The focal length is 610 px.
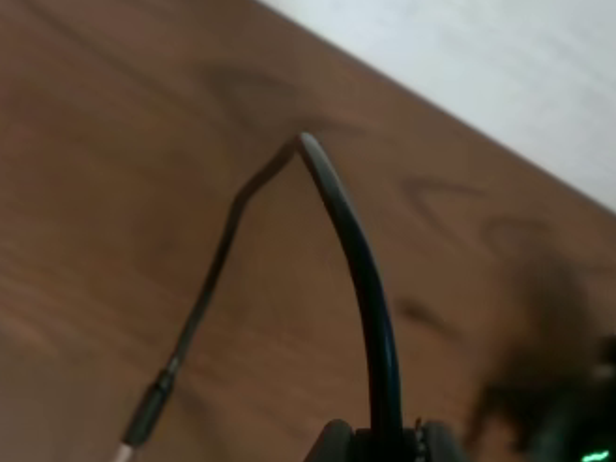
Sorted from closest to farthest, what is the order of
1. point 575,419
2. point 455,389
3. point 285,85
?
point 575,419
point 455,389
point 285,85

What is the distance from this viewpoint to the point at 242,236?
0.497 m

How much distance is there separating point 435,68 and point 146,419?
0.391 m

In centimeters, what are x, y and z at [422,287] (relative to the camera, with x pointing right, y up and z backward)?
(10.4, -5.1, -54.3)

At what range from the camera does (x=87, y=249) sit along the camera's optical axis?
0.452 m

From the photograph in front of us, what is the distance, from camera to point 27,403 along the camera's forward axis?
1.344 ft

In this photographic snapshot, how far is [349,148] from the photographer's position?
56.1 centimetres

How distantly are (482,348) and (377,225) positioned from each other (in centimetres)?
15.0

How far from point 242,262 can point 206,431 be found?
0.421 ft

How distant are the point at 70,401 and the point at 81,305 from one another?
6.4cm

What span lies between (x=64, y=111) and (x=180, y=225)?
0.118 m

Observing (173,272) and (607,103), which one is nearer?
(173,272)

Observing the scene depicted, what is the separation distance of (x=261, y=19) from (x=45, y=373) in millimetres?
348

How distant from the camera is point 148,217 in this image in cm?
47.5

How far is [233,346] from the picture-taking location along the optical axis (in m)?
0.466

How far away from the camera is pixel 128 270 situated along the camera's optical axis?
0.458 metres

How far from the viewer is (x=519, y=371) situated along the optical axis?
55.3cm

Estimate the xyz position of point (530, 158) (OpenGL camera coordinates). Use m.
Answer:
(0.243, 0.080, -0.639)

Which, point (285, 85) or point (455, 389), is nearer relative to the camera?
point (455, 389)

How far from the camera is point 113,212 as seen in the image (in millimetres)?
467

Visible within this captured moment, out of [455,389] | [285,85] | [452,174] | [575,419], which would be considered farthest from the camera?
[452,174]

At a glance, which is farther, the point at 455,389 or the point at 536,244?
the point at 536,244

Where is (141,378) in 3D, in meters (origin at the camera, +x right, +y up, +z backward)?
(-0.113, -0.102, -0.437)
